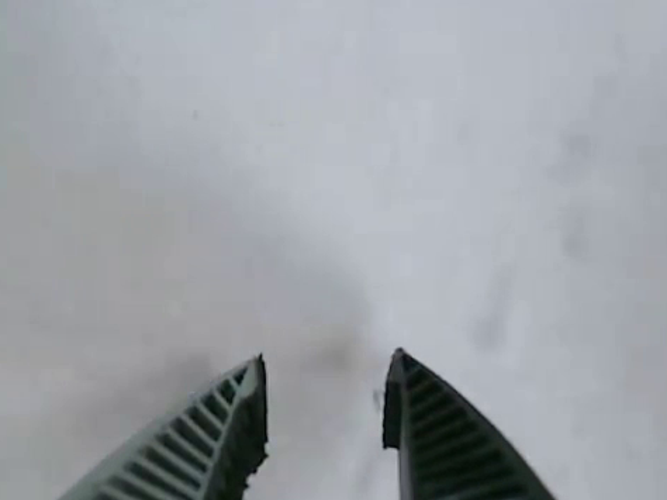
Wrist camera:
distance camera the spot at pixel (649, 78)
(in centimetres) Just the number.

17.5

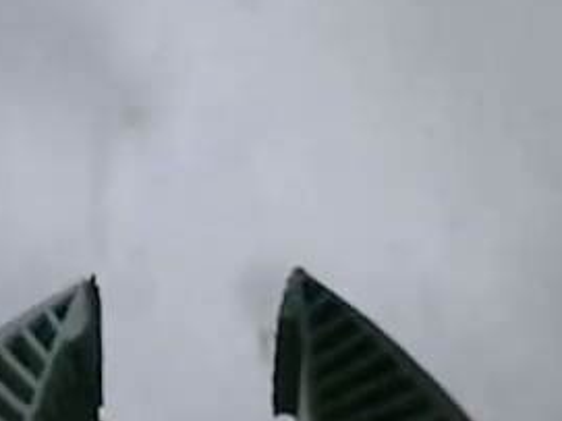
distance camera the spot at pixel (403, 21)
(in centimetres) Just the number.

16.8

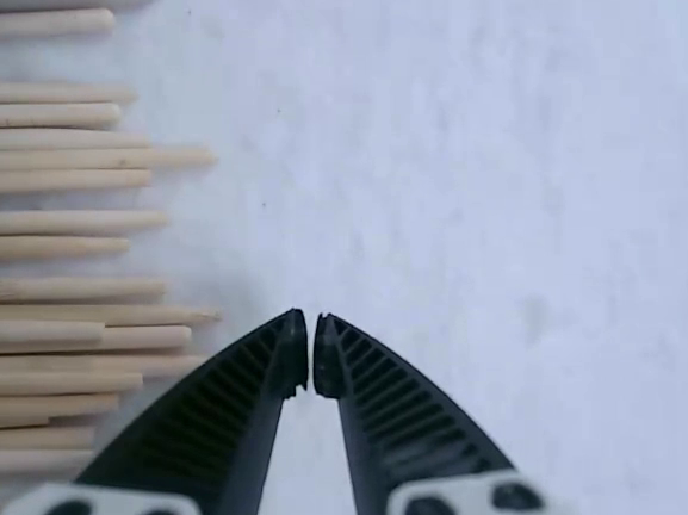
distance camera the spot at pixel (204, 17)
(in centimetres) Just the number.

16.1

